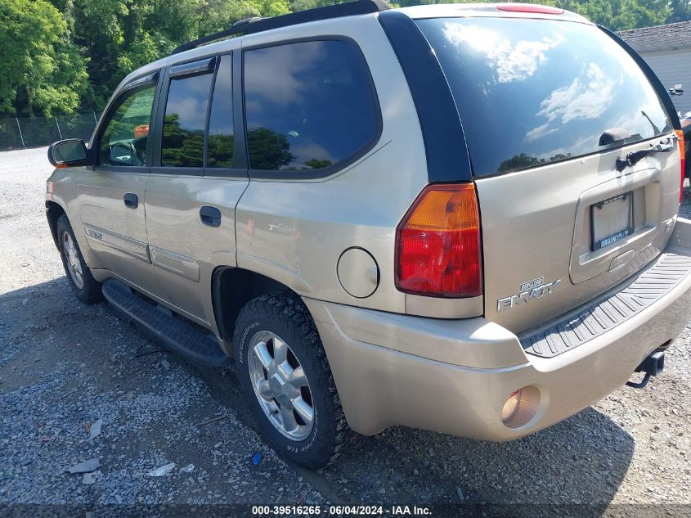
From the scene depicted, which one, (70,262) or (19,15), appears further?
(19,15)

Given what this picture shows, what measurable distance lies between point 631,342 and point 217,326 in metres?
2.06

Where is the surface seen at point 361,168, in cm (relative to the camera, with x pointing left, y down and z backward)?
(-6, -36, -214)

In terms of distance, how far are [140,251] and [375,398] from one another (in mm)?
2178

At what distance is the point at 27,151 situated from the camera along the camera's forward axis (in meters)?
30.0

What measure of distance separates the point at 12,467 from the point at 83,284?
2379mm

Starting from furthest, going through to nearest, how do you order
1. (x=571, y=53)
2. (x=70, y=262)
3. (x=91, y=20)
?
(x=91, y=20), (x=70, y=262), (x=571, y=53)

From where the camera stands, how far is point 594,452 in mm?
2752

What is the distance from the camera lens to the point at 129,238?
3.75 metres

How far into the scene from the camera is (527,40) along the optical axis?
7.64ft

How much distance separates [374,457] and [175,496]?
988 millimetres

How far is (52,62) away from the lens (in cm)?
3419

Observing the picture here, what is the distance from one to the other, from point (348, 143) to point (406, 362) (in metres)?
0.90

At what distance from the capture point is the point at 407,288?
6.57 feet

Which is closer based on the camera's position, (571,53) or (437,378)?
(437,378)

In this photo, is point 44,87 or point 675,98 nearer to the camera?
point 675,98

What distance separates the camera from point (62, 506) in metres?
2.58

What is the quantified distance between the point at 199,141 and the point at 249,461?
68.5 inches

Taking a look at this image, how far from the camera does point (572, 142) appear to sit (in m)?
2.24

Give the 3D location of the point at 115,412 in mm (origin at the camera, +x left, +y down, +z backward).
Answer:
(1404, 934, -3338)

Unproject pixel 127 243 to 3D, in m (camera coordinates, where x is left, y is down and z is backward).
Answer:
(1.52, -0.11, -3.81)

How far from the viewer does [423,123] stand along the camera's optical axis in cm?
197

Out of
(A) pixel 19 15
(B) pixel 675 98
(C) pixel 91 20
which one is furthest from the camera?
(C) pixel 91 20
